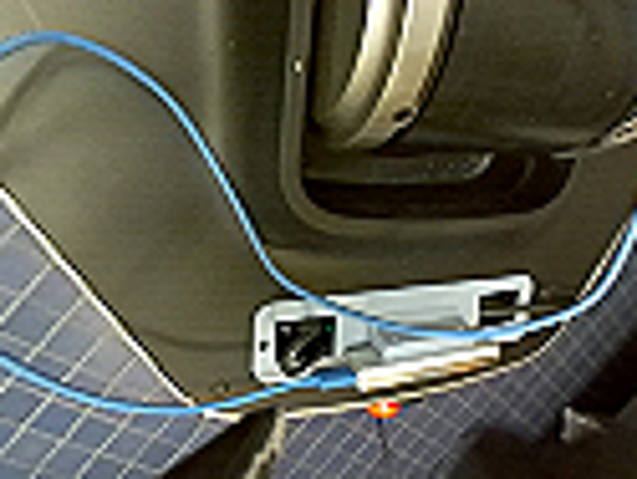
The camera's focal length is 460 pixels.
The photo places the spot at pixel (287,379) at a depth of 10.6 inches.
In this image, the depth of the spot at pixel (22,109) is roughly 7.7 inches.
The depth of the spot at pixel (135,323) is 9.2 inches.
